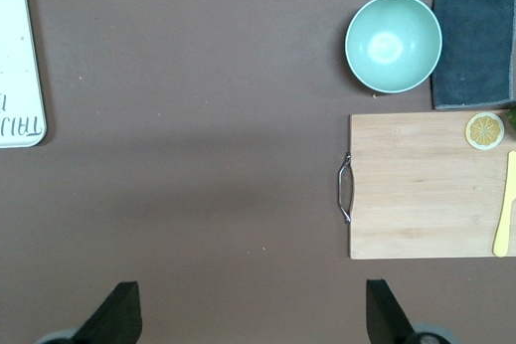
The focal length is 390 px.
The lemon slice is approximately 2.3 in in width.
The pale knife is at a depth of 23.6 in.
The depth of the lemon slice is 23.0 in.
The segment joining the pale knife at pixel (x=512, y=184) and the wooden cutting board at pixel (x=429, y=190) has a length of 5.1 in.
